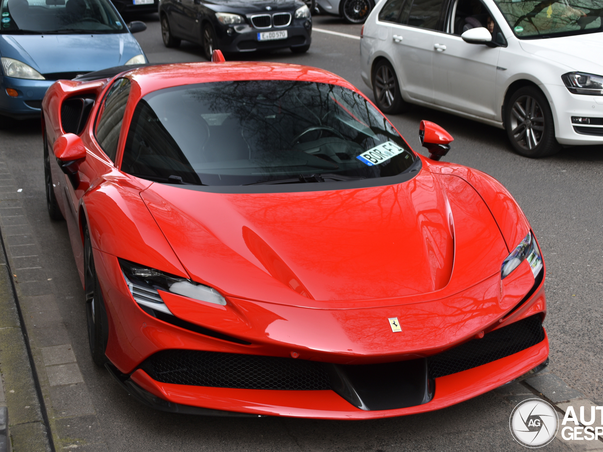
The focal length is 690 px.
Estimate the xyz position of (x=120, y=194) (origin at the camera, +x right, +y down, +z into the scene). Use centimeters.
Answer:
(-88, -15, 336)

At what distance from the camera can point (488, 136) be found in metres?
7.91

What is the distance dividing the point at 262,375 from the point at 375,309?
0.51 meters

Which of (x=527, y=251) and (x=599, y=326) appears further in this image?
(x=599, y=326)

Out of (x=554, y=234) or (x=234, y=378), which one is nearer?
(x=234, y=378)

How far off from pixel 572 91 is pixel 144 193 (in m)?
4.66

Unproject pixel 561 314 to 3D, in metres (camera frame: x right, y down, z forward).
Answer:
(1.49, 0.50, 3.97)

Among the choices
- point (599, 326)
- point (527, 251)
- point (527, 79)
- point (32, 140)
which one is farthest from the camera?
point (32, 140)

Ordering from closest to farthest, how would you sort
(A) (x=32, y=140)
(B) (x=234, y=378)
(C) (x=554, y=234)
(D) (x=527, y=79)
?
(B) (x=234, y=378)
(C) (x=554, y=234)
(D) (x=527, y=79)
(A) (x=32, y=140)

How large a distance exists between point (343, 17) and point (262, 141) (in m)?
14.5

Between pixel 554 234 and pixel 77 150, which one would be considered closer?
pixel 77 150

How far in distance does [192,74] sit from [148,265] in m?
1.71

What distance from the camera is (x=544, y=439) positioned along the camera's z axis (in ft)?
9.49

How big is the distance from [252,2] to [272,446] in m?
11.4

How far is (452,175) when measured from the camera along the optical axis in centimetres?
383

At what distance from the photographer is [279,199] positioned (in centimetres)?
332

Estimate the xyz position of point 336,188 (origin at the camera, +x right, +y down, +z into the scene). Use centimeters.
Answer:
(18, -19, 347)

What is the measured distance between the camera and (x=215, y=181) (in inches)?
136

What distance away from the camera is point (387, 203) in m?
3.37

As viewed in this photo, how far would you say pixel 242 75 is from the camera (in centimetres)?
420

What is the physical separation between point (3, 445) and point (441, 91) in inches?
256

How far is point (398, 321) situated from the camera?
2.66m

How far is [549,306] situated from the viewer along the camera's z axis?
4059 mm
